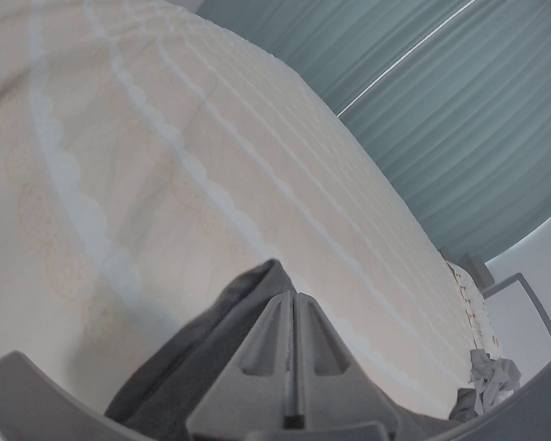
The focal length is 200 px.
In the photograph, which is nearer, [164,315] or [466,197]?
[164,315]

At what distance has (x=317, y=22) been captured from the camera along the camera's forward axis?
3.076 feet

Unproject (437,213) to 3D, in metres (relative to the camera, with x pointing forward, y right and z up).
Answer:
(1.200, 1.182, 0.018)

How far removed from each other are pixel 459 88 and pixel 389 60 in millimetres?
493

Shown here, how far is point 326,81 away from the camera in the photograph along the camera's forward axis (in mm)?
1113

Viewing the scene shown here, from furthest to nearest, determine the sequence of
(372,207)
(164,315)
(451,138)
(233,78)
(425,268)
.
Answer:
1. (451,138)
2. (425,268)
3. (372,207)
4. (233,78)
5. (164,315)

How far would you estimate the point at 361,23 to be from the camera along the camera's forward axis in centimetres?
83.2

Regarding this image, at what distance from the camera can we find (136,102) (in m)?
0.12

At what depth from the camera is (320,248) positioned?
0.18 m

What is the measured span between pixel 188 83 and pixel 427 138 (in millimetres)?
1412

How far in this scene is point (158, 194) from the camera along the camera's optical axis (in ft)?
0.35

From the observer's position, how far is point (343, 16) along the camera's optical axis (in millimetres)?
852

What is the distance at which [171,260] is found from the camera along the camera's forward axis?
0.10 meters

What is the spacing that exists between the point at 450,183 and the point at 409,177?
30.9cm

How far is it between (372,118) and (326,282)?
131.6 cm

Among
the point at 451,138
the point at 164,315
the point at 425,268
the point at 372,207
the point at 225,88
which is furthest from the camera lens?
the point at 451,138

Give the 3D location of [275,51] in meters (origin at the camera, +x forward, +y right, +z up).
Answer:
(1.146, -0.021, 1.217)

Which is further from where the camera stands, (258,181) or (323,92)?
(323,92)

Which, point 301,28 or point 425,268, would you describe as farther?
point 301,28

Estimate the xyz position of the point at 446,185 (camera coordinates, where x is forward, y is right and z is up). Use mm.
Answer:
(1086, 1184, 208)

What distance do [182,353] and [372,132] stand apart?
1417 mm

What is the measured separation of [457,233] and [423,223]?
32.0 centimetres

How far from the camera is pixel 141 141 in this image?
11.3 centimetres
